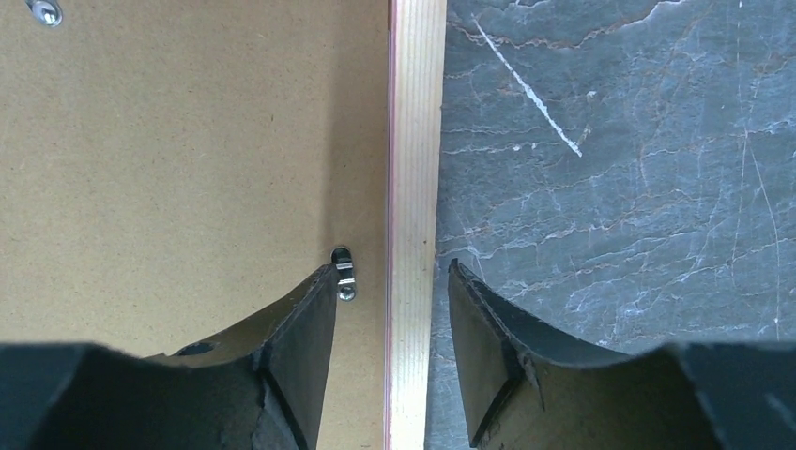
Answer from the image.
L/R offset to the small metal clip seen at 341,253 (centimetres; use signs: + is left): +2
